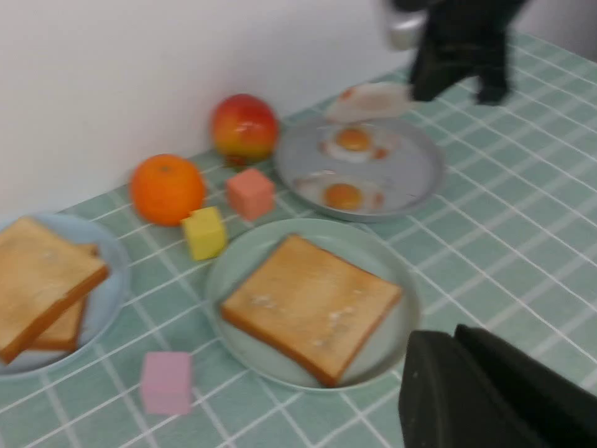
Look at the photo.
[request] In a top-to-bottom list of what's in the photo, would the pink cube at (167, 364) be placed ahead of the yellow cube at (203, 228)?
[reply] no
[request] Suppose the pink cube at (167, 364) gets nudged to the left in the picture; would it end up more centred?
[reply] no
[request] If the yellow cube at (203, 228) were nudged away from the picture's centre line, which way would it travel, left or right?
[reply] left
